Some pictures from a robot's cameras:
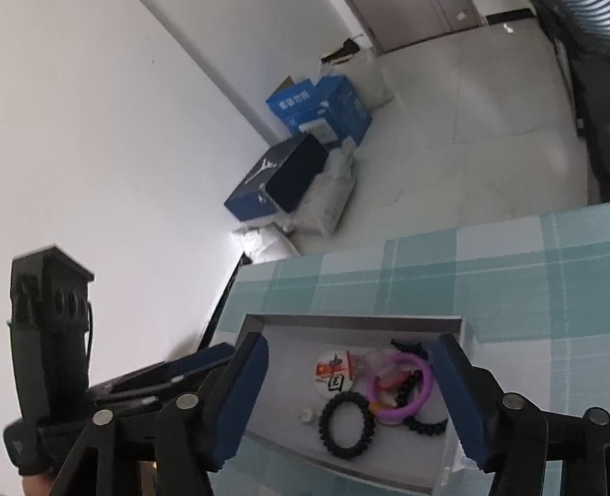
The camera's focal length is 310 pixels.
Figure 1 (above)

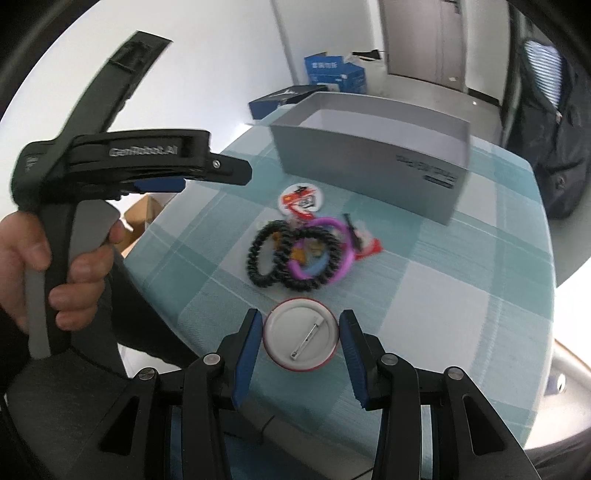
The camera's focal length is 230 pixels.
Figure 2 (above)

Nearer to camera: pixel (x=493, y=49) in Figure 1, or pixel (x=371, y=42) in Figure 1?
Pixel (x=493, y=49) in Figure 1 is closer.
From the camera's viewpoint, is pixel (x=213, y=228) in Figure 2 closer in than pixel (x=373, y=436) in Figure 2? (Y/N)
N
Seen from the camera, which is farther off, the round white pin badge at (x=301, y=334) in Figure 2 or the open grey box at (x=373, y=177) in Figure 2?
The open grey box, I'd say.
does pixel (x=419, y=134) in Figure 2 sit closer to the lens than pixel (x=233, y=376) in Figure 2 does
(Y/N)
N
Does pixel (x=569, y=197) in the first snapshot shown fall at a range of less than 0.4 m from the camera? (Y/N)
N
